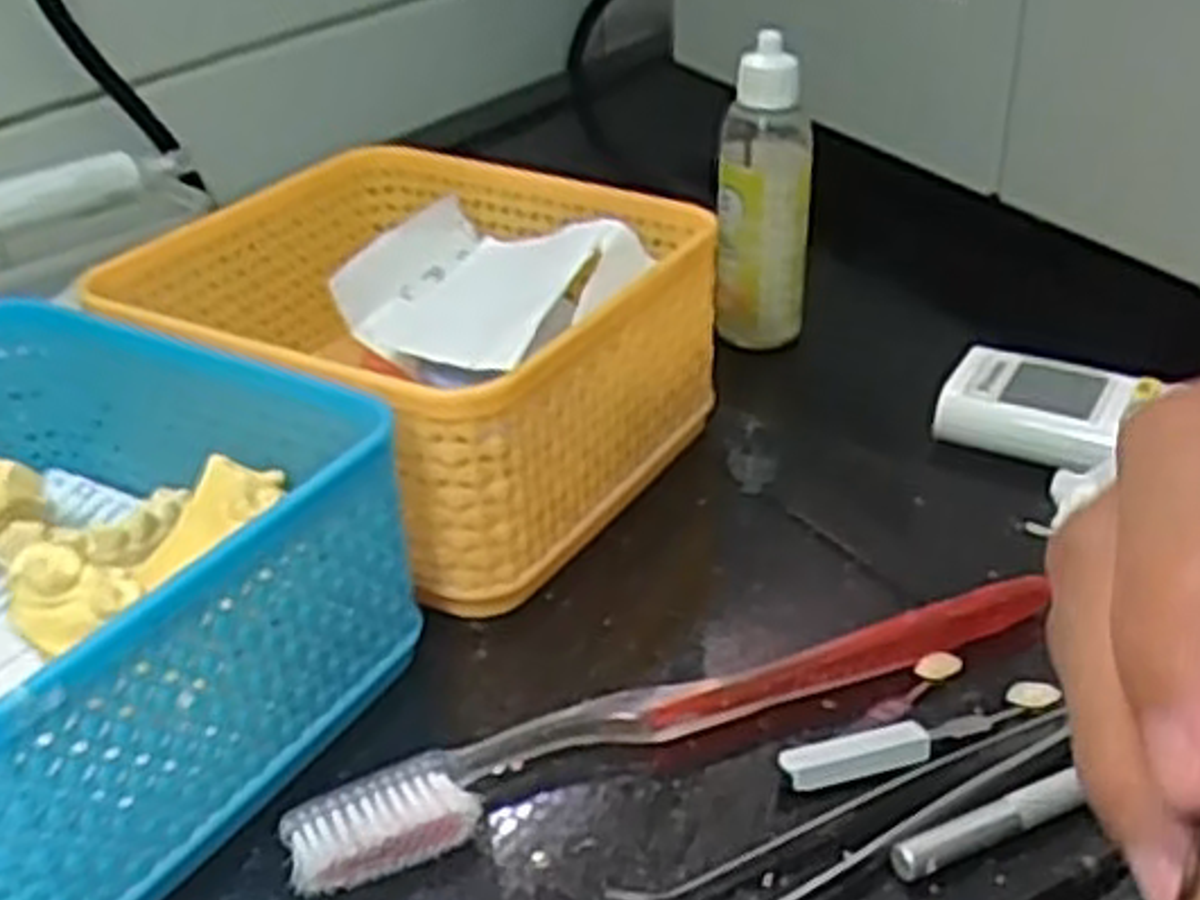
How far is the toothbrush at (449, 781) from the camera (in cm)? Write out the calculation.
Edge pixels: (287, 874), (1036, 577)
Physical size across the line of sight: about 17.9 cm
Apparent size = sqrt((1036 - 287)^2 + (874 - 577)^2) = 806 px
Focal length: about 1370 px
Distance = focal length * physical size / apparent size = 1370 * 17.9 / 806 = 30.4 cm
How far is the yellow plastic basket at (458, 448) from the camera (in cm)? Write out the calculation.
Edge pixels: (126, 251), (528, 601)
Physical size across the line of sight: about 14.7 cm
Apparent size = sqrt((528 - 126)^2 + (601 - 251)^2) = 533 px
Distance = focal length * physical size / apparent size = 1370 * 14.7 / 533 = 37.8 cm
